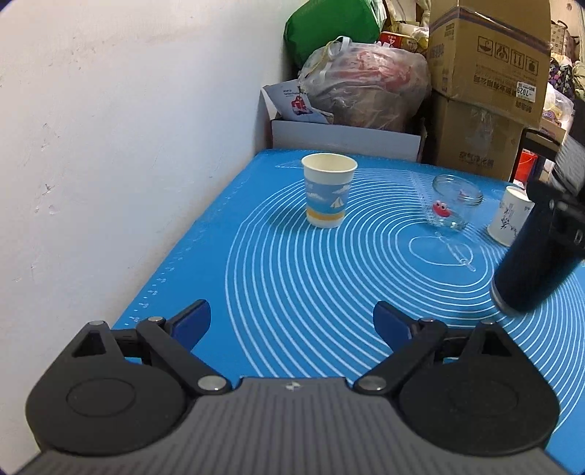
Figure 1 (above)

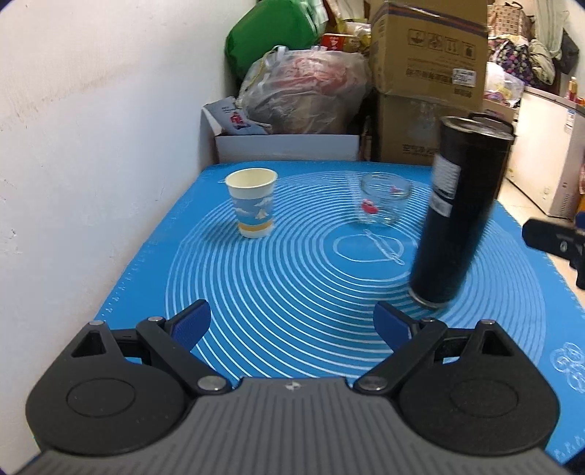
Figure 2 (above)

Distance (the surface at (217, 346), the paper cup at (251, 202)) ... 0.19 m
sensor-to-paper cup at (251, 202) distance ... 0.36 m
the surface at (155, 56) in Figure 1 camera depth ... 0.24 m
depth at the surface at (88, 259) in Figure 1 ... 0.21 m
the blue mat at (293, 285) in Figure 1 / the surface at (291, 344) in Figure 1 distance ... 0.07 m
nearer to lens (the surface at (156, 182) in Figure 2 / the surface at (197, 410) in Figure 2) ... The surface at (197, 410) in Figure 2
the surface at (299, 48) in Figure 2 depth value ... 0.64 m
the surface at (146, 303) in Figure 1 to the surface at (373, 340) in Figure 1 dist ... 0.23 m
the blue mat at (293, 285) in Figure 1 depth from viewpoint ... 0.28 m
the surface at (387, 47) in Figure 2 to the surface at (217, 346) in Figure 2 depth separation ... 0.21 m
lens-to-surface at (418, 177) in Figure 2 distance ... 0.58 m
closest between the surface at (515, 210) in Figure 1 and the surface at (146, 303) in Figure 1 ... The surface at (146, 303) in Figure 1
